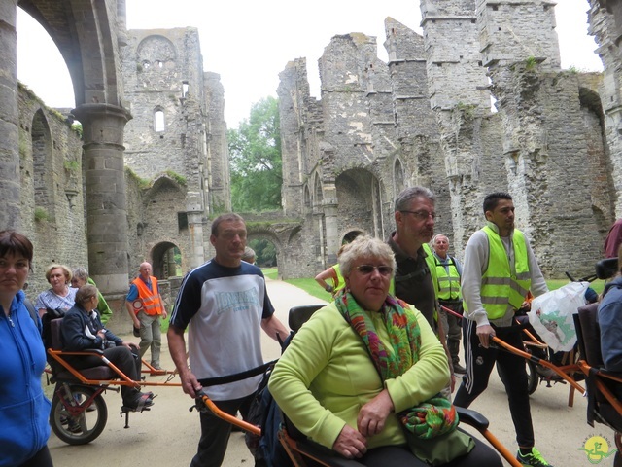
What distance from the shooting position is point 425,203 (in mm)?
3176

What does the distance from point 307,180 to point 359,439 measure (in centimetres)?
3481

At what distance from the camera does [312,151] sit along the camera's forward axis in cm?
3462

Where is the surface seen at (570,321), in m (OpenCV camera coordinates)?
(1.78, 0.60, 3.46)

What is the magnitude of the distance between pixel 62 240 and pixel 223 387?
16776 millimetres

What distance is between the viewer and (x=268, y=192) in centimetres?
4912

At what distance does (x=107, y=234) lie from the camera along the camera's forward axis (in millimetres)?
10094

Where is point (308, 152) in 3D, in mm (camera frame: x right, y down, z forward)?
(-174, -5818, 36094)

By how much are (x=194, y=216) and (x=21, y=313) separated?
26.6m

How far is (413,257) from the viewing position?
3.26 metres

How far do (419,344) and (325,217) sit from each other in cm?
2908

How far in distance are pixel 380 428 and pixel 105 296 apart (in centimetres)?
902

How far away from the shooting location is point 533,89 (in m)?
16.9

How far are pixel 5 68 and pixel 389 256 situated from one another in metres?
5.49

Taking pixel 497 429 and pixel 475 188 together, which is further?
pixel 475 188

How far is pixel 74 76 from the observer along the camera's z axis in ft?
33.4

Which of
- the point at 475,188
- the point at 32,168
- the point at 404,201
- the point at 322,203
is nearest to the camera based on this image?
the point at 404,201

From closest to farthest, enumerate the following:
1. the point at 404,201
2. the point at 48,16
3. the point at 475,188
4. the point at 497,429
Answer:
the point at 404,201 < the point at 497,429 < the point at 48,16 < the point at 475,188

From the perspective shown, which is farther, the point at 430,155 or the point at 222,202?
the point at 222,202

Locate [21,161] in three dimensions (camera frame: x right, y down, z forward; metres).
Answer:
(-8.43, -2.08, 14.67)

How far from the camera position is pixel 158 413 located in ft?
19.1

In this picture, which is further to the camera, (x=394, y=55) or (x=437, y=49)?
(x=394, y=55)

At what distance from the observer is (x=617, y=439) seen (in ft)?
9.68
